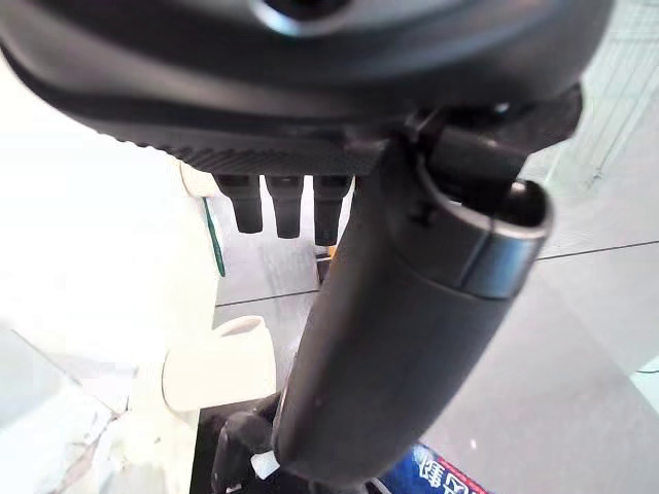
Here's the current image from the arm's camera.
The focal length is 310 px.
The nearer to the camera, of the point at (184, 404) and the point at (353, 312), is the point at (353, 312).
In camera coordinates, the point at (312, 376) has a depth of 3.4 inches.
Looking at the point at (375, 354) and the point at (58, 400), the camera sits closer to the point at (375, 354).
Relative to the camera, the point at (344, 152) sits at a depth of 2.5 inches.
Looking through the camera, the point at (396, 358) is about 2.7 inches away.
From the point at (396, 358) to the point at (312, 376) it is 1.1 inches.
